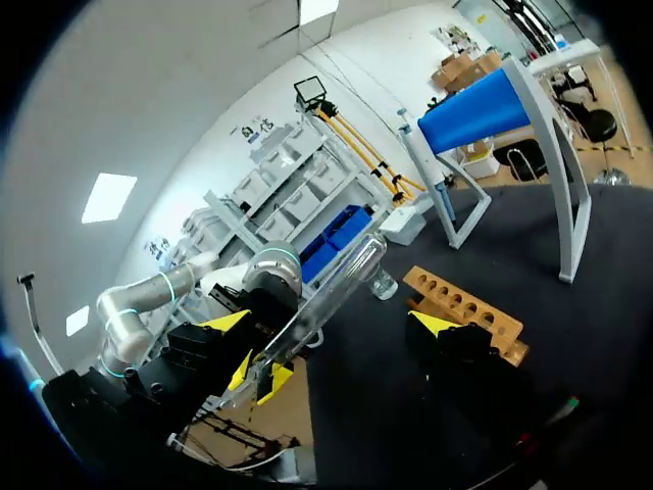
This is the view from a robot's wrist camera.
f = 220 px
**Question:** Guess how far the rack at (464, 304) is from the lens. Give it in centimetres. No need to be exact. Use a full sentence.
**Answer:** From where the picture was taken, the rack at (464, 304) is about 22 cm away.

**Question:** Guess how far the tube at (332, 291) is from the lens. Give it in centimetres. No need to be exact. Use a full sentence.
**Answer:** From where the picture was taken, the tube at (332, 291) is about 14 cm away.

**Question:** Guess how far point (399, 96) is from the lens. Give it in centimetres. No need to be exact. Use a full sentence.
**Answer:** From where the picture was taken, point (399, 96) is about 235 cm away.

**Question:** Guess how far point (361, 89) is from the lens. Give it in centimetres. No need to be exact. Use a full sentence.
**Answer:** From where the picture was taken, point (361, 89) is about 228 cm away.

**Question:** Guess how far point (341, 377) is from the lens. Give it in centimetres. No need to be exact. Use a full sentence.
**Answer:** From where the picture was taken, point (341, 377) is about 40 cm away.

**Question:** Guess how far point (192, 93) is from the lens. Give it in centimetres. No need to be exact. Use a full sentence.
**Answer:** From where the picture was taken, point (192, 93) is about 138 cm away.

